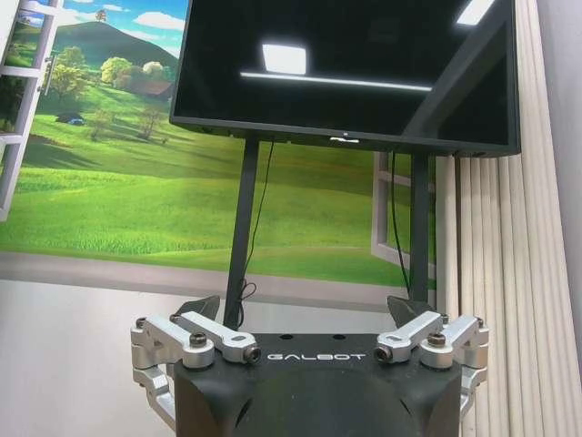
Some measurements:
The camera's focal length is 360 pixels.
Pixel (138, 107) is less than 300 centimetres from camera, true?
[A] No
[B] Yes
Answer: B
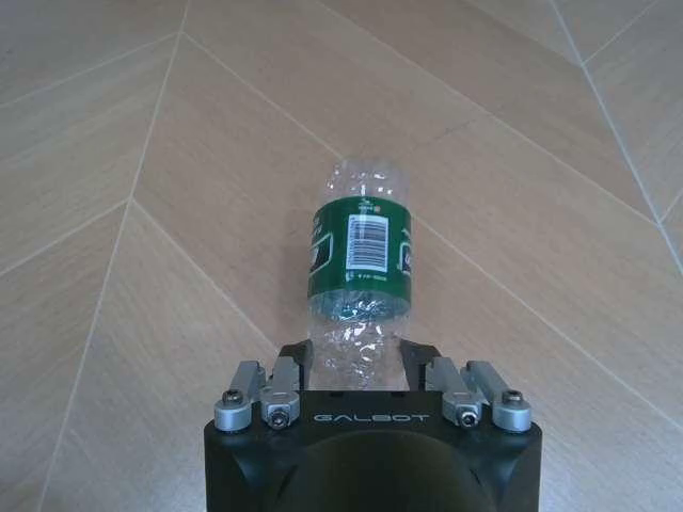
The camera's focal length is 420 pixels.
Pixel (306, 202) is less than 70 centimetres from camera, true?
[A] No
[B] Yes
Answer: B
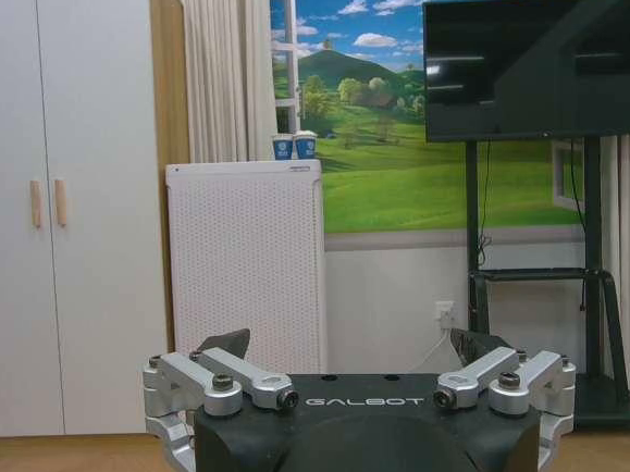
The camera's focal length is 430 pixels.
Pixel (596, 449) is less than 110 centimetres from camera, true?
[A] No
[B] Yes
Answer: A
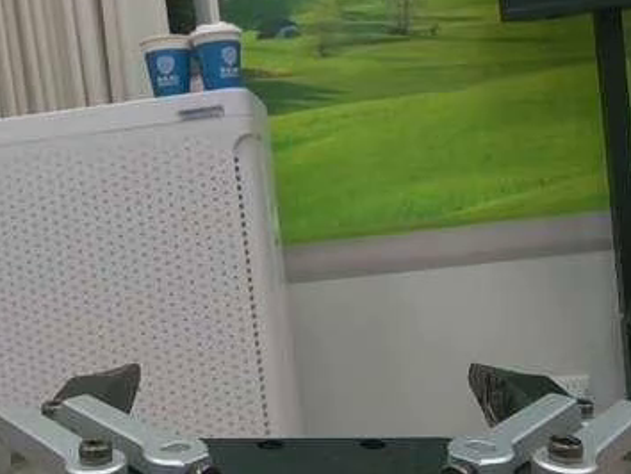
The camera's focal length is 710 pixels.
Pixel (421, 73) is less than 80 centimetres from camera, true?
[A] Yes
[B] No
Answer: B
